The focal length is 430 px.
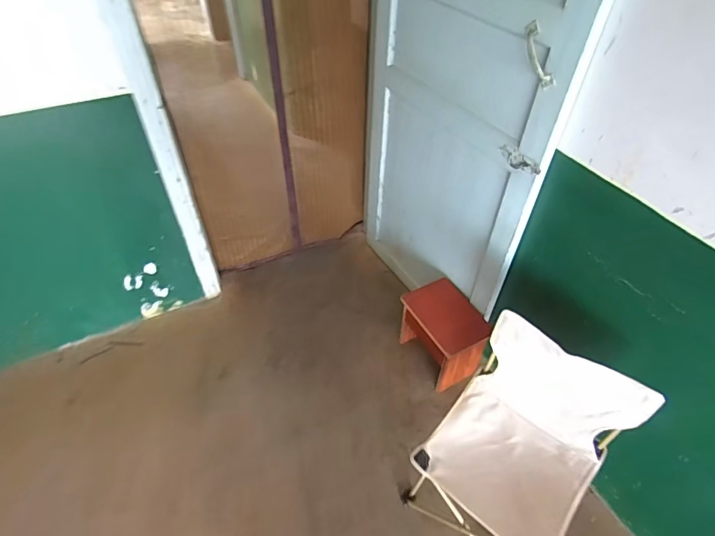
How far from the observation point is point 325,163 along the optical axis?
2.724 metres

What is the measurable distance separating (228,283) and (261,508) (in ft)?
3.062

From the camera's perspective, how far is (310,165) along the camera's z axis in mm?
2734

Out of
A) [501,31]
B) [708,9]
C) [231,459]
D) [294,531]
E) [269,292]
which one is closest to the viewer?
[708,9]

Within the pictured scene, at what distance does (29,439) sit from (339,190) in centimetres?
201.2

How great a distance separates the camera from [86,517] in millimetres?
1375

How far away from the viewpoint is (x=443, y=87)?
51.78 inches

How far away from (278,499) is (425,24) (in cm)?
154.0

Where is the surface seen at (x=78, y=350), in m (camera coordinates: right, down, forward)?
(-1.078, 0.318, 1.665)

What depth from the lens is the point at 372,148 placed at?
178.0 cm

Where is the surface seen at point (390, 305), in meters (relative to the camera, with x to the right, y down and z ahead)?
(0.161, 0.184, 2.119)

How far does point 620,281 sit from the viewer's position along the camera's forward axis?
106.8cm

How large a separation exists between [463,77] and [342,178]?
62.92 inches

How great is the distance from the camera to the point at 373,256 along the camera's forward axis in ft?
6.967

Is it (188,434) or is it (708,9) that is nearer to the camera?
(708,9)

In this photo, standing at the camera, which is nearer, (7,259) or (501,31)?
(501,31)

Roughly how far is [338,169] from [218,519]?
78.84 inches

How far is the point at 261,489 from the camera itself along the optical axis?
1423 millimetres

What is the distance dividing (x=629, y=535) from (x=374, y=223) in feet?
4.708

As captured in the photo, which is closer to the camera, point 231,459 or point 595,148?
point 595,148

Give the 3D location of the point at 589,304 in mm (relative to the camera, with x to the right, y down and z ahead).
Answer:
(639, 100, 1190)

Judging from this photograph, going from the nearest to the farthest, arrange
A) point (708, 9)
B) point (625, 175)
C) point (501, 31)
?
1. point (708, 9)
2. point (625, 175)
3. point (501, 31)

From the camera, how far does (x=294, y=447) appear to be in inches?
59.28
